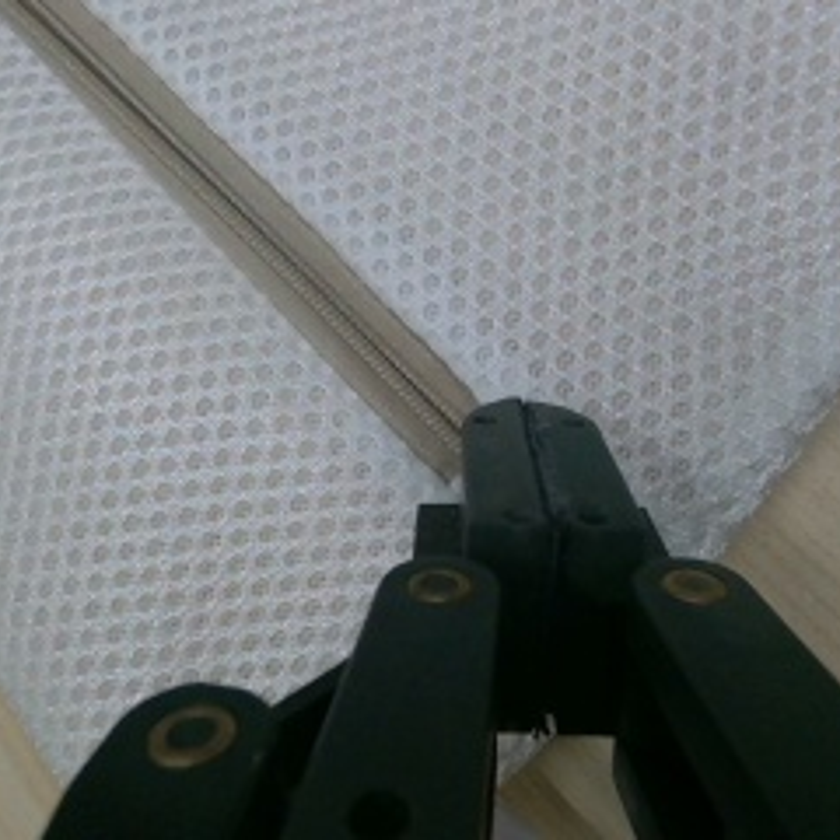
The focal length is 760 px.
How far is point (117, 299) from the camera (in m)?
0.128
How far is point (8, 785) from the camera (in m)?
0.124
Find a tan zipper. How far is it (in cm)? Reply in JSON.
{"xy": [281, 253], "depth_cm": 12.3}
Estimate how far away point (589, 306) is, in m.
0.112
